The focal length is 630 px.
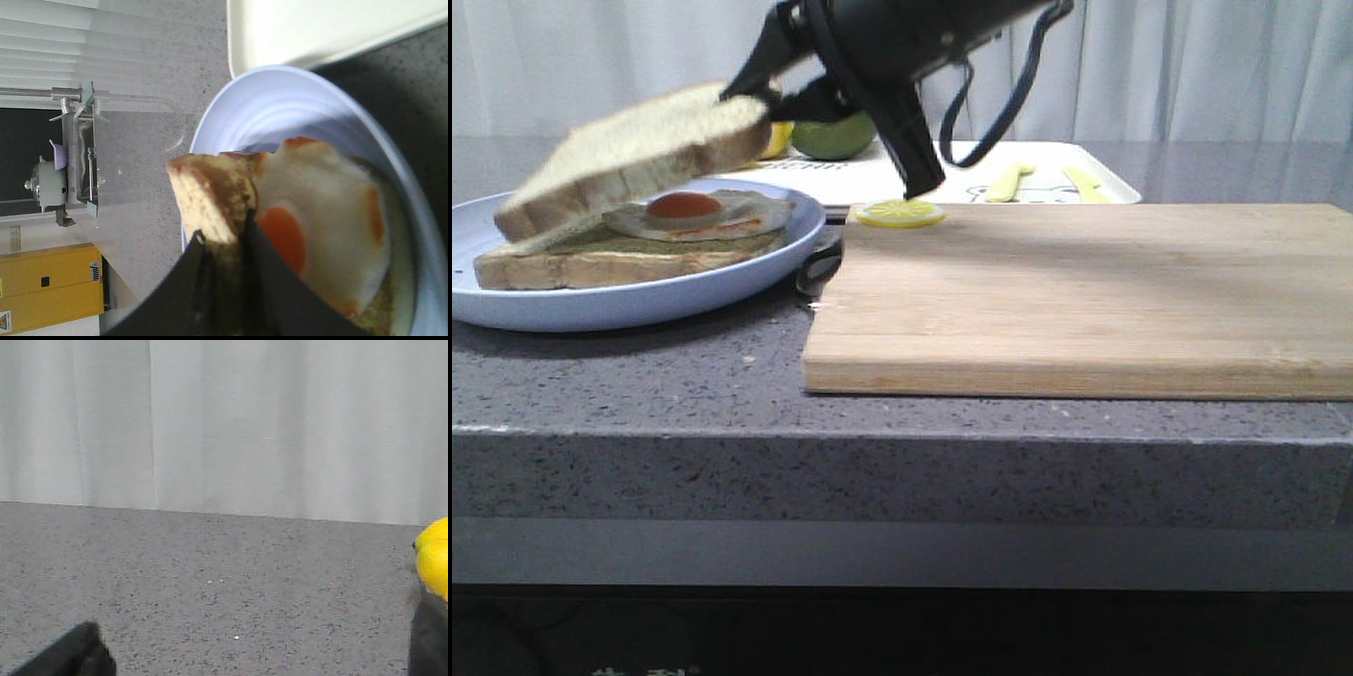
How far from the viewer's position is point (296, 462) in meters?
0.735

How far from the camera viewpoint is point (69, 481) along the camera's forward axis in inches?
31.12

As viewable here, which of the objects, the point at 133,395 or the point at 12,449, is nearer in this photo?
the point at 133,395

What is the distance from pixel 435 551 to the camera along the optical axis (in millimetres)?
531

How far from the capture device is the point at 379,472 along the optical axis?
72.4 cm

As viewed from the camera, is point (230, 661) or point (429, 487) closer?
point (230, 661)

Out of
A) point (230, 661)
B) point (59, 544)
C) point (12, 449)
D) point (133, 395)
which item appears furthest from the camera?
point (12, 449)

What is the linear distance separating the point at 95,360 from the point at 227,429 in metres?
0.164

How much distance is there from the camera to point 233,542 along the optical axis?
696mm

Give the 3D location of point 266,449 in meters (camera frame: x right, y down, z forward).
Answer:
(0.050, -0.068, 0.734)

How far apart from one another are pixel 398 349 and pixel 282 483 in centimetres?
19.7

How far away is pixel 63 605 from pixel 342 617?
246 millimetres

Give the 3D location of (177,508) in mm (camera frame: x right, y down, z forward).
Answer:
(-57, 1, 779)

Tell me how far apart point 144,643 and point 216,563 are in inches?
6.14

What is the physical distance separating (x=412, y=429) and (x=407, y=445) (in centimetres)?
2.0

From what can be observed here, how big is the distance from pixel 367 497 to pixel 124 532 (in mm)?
285

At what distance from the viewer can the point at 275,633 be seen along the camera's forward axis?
1.703ft

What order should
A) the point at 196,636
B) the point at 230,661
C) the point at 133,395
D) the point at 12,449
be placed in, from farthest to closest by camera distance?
the point at 12,449, the point at 133,395, the point at 196,636, the point at 230,661

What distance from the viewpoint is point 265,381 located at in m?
0.706

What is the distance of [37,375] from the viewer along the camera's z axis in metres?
0.747

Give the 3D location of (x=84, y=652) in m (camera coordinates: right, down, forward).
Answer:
(-0.021, 0.022, 0.098)

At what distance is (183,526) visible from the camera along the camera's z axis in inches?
28.94

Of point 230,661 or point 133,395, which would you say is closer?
point 230,661
